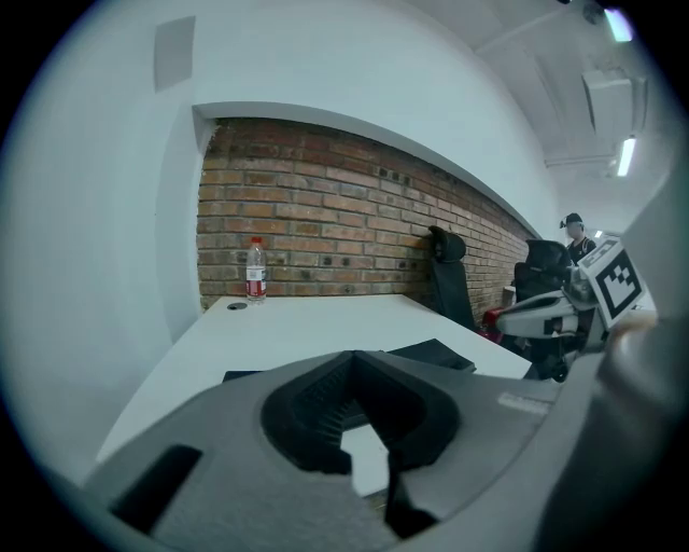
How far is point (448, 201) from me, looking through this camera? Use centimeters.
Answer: 80.7 cm
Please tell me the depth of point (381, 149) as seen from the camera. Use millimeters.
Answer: 623 mm
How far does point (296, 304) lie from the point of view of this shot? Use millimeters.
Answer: 553 mm
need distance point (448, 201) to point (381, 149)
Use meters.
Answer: 0.482 m
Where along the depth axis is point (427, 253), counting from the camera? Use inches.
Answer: 32.0 in
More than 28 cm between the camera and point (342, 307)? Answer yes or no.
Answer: yes
